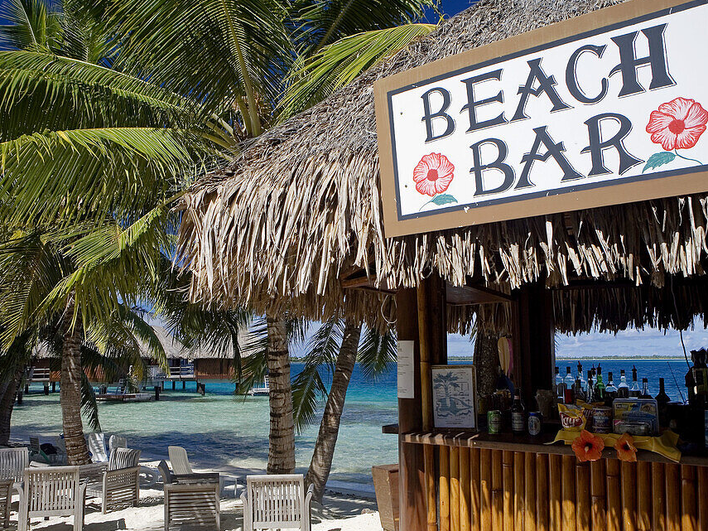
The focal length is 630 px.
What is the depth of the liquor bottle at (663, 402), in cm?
372.3
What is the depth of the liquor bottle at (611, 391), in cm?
440.0
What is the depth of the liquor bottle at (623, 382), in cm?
405.9
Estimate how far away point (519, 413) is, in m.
3.348
